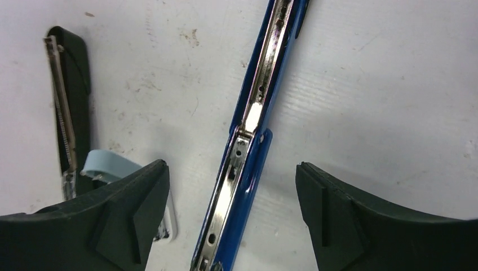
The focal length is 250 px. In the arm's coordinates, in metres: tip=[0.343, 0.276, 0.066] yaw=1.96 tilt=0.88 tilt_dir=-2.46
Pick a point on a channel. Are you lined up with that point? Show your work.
Channel: at (231, 169)
Going straight down, the gripper lands at: (247, 158)
Gap right in the image ~ -0.012 m
Gap up in the image ~ -0.009 m
Image right, in the arm's axes = (cos(yaw), sin(yaw)) = (cos(1.96), sin(1.96)) = (-0.379, 0.925)
Image up, in the arm's axes = (-sin(yaw), cos(yaw)) = (-0.925, -0.379)
Move = gap right * image right + gap up * image up = -0.012 * (-0.379, 0.925) + (-0.009) * (-0.925, -0.379) = (0.013, -0.008) m
Target = tip + move = (0.343, 0.276) + (0.013, -0.008) = (0.356, 0.268) m
Length of the move = sqrt(0.013**2 + (-0.008)**2) = 0.015 m
Lined up (within 0.02 m)? 0.015 < 0.02, so yes
